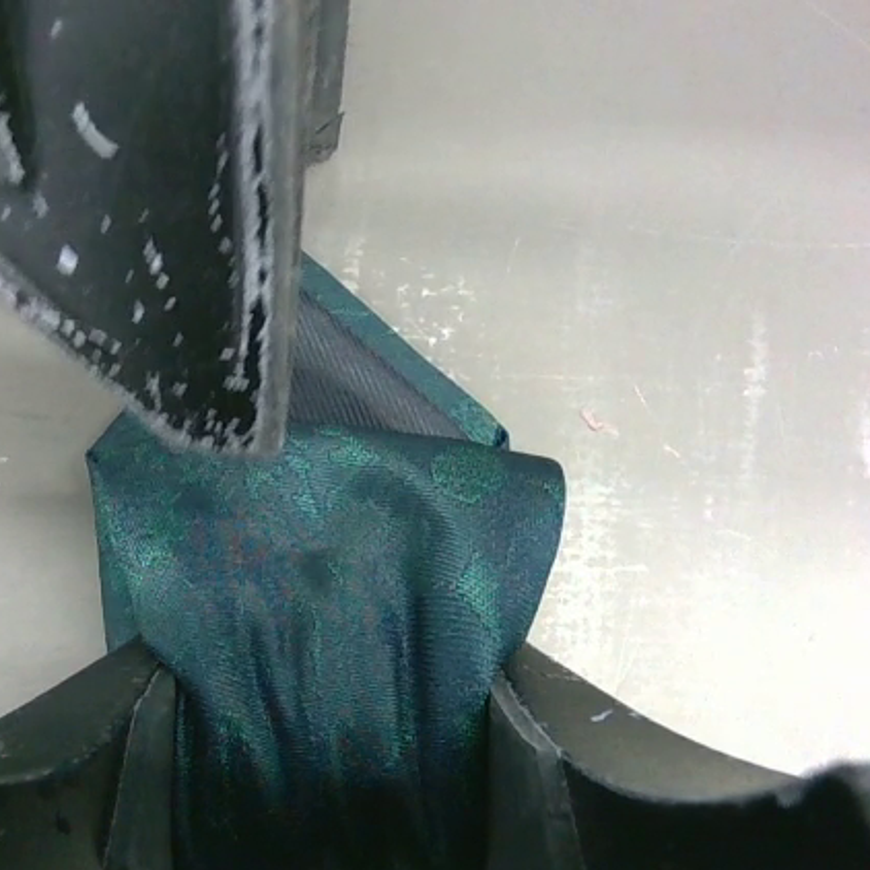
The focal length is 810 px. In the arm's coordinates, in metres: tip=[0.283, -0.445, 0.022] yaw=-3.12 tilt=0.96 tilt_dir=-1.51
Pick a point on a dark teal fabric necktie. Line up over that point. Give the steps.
Dark teal fabric necktie: pixel (337, 596)
Going straight down, the gripper lands at: (333, 598)
Error right in the picture ≈ 0.003 m
Error up in the picture ≈ 0.002 m
Picture right, in the arm's axes = (cos(yaw), sin(yaw)) = (cos(-3.12), sin(-3.12)) = (-1.000, -0.022)
Picture up, in the arm's axes = (-sin(yaw), cos(yaw)) = (0.022, -1.000)
Move = error right × picture right + error up × picture up = 0.003 × (-1.000, -0.022) + 0.002 × (0.022, -1.000) = (-0.003, -0.002) m
Goal = tip + move = (0.283, -0.445) + (-0.003, -0.002) = (0.280, -0.447) m
Length of the move = √((-0.003)² + (-0.002)²) = 0.004 m
Lined up to begin with (within 0.02 m)? 0.004 < 0.02, so yes
